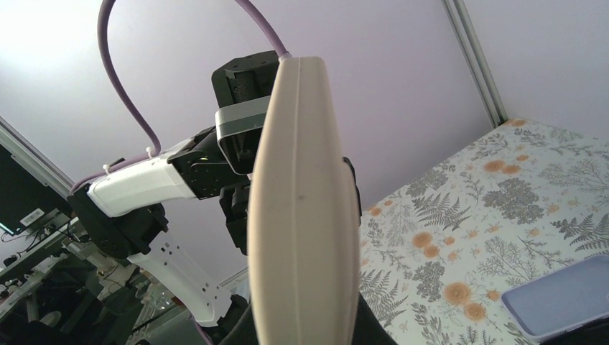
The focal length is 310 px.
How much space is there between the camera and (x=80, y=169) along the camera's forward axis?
759 millimetres

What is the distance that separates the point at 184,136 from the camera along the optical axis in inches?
29.72

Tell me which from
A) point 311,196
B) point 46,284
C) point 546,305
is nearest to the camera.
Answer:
point 311,196

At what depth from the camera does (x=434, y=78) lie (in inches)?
30.40

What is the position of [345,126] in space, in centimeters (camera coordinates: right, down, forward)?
(10.1, -12.6, 79.6)

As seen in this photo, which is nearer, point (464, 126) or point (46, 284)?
point (464, 126)

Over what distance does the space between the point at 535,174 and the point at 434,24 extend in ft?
1.325

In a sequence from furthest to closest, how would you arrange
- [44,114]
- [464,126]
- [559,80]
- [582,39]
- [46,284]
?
[46,284]
[464,126]
[44,114]
[559,80]
[582,39]

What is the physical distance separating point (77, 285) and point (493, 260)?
385.4 centimetres

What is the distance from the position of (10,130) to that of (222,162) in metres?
0.735

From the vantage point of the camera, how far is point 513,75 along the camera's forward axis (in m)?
0.689

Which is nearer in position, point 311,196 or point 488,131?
point 311,196

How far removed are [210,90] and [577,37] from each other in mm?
701

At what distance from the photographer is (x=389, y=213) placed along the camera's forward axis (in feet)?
2.487

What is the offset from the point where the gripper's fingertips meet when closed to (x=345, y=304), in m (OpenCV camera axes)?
(0.006, -0.009, -0.036)

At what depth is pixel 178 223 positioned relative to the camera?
2.784 ft

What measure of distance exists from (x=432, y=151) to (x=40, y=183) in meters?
1.078

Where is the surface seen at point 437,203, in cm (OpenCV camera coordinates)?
(29.4, 6.2, 69.1)

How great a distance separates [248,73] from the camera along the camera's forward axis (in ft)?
0.813

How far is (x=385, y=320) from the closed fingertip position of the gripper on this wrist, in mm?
511

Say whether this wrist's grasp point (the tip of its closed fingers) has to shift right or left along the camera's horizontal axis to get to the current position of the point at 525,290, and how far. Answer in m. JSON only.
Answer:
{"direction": "right", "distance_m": 0.315}

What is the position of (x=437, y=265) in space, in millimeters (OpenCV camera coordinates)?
(241, 165, 562)

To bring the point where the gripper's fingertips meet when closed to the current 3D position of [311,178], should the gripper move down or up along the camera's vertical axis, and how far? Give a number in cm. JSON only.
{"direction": "up", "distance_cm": 3.3}

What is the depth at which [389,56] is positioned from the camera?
0.740 m

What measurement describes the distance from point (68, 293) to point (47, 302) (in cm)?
17.3

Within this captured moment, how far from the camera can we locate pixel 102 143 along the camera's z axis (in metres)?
0.740

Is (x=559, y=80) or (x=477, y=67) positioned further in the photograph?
(x=477, y=67)
